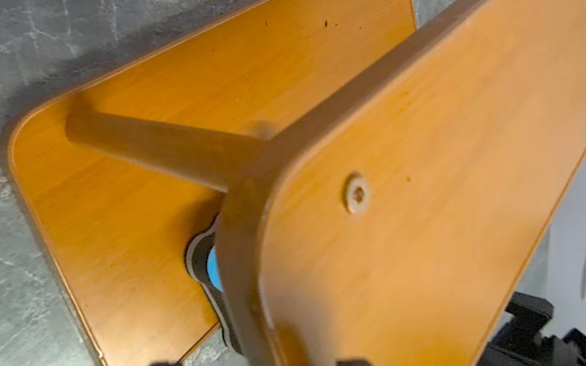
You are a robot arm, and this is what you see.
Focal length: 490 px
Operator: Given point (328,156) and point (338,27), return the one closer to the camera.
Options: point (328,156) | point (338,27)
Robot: point (328,156)
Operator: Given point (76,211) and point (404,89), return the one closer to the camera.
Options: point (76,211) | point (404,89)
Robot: point (404,89)
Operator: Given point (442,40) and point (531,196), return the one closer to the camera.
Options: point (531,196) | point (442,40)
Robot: point (442,40)
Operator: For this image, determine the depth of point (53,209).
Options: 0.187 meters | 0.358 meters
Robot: 0.187 meters
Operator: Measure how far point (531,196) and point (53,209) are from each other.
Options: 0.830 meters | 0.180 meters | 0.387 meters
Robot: 0.180 meters
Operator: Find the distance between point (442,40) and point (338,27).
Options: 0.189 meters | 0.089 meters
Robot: 0.189 meters
